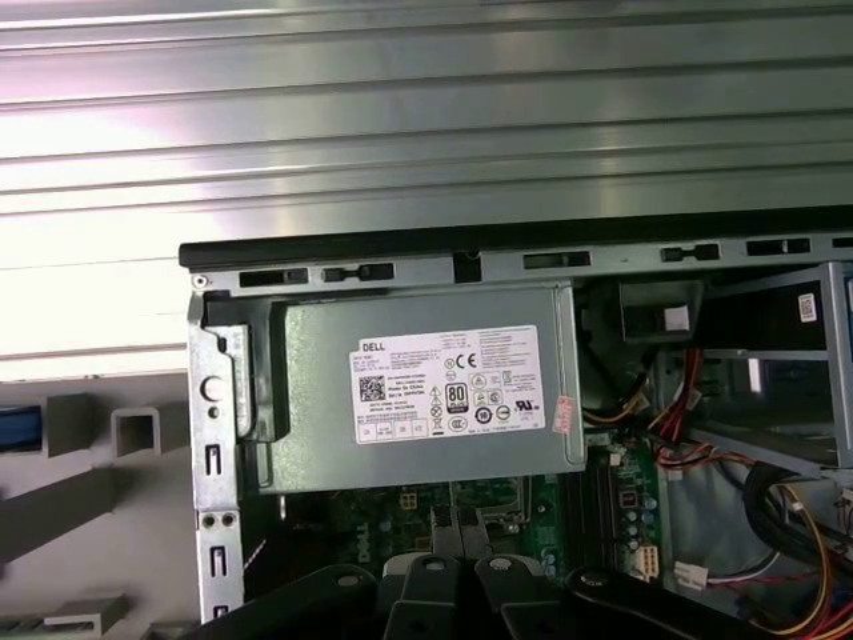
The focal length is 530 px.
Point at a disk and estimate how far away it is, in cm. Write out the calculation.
Location: (16, 428)
Edges: (21, 407), (21, 451)
Apparent span = 451 − 407 = 44 px
Physical span ≈ 2.6 cm
Depth = focal length × physical span / apparent span = 530 × 2.6 / 44 = 31.3 cm
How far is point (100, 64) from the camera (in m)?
0.379
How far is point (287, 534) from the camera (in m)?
0.280
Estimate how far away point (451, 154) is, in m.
0.383
